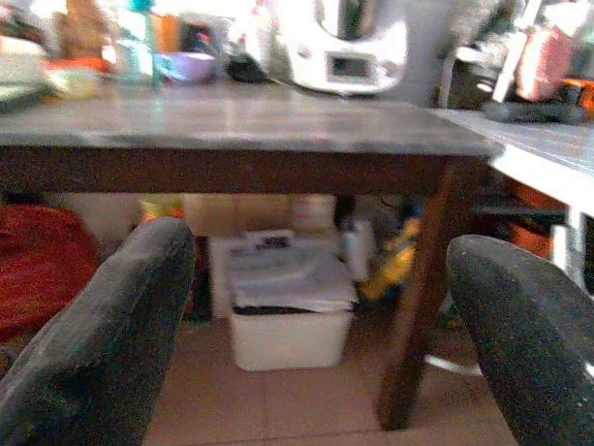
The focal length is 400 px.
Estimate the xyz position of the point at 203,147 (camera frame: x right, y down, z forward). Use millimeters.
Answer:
(-117, -94, 491)

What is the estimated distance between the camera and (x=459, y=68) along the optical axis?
0.990 metres

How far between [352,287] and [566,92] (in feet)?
2.052

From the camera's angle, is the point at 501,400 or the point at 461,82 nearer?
the point at 501,400

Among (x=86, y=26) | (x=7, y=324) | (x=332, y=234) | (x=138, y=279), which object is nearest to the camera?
(x=138, y=279)

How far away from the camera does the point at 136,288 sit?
0.068 meters

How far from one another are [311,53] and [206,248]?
589 millimetres

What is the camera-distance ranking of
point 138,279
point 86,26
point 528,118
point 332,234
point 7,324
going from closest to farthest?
point 138,279 → point 7,324 → point 528,118 → point 86,26 → point 332,234

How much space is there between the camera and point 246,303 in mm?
903

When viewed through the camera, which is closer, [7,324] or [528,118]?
[7,324]

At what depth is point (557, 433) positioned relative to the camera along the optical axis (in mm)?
63

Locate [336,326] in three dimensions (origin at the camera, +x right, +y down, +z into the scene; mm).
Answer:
(97, 250, 954)

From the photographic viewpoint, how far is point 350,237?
1082mm

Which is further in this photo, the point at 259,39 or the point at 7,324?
the point at 259,39

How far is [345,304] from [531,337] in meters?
0.870

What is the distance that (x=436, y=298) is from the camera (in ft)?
2.317

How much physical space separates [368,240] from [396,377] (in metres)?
0.381

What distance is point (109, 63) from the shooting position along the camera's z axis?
0.896 meters

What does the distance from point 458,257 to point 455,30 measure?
3.554 feet

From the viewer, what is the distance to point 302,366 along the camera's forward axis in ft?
3.394

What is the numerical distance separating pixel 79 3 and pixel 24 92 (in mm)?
435

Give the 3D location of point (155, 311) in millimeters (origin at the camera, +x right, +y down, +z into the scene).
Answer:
(-27, 17, 74)

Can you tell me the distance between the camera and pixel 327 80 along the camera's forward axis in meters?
0.840
